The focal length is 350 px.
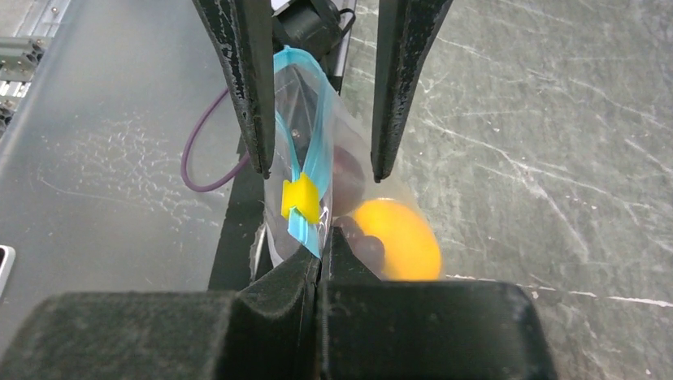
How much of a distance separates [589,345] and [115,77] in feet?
2.380

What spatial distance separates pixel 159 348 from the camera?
0.100 feet

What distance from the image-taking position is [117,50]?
573 millimetres

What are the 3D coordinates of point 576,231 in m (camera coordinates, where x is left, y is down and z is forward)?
(-0.277, 0.047, 0.400)

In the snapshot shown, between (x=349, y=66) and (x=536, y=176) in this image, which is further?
(x=349, y=66)

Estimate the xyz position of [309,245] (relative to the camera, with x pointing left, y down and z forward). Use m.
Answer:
(0.008, 0.016, 0.103)

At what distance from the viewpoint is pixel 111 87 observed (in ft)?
1.800

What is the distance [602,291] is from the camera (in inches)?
14.80

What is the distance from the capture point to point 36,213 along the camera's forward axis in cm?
49.0

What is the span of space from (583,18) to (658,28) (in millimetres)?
95

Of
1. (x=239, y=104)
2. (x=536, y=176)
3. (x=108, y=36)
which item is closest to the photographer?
(x=239, y=104)

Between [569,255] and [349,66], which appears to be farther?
[349,66]

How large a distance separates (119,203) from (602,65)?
0.679 meters

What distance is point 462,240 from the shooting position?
1.349 ft

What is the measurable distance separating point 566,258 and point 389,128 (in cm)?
38.7

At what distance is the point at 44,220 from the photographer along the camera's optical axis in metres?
0.485

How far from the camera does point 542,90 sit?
18.20 inches

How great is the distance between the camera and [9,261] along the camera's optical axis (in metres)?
0.465

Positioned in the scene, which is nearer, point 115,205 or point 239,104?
point 239,104

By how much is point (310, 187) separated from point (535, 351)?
8.6 cm

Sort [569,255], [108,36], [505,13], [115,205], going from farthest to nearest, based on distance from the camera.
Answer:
[108,36] > [505,13] > [115,205] > [569,255]

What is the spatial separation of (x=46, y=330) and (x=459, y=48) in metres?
0.553

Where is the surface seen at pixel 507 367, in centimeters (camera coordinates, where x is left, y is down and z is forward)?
(-1.4, 1.5, 2.9)
